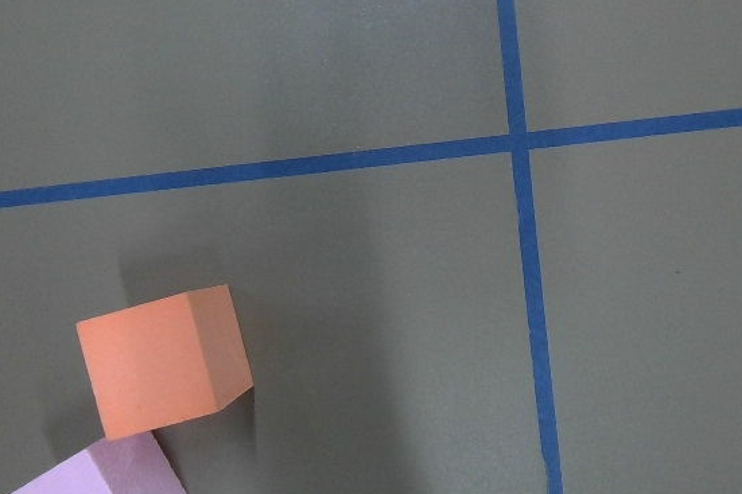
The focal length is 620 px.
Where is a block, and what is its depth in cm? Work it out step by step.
Pixel: (166, 360)
Endpoints: (92, 381), (241, 341)
Size in pixels = sqrt((241 - 92)^2 + (381 - 341)^2) = 154 px
Actual size ≈ 8.0 cm
Distance = focal length * actual size / size in pixels = 620 * 8.0 / 154 = 32.2 cm
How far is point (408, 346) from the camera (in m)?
0.363
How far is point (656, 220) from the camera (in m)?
0.354
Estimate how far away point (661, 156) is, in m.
0.354
